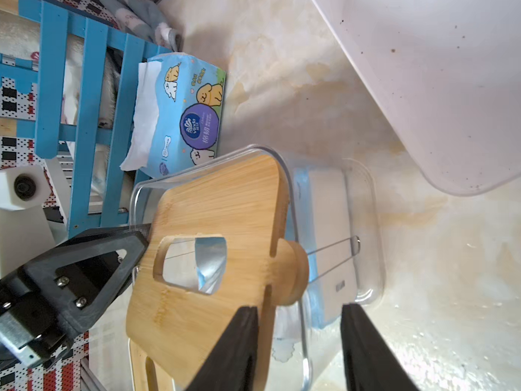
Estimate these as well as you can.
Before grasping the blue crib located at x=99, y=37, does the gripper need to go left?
Yes.
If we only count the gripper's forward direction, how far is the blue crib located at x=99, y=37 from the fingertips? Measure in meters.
0.283 m more.
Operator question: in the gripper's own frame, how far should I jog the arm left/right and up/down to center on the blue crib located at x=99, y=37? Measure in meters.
It's 0.246 m left and 0.099 m up in the gripper's frame.
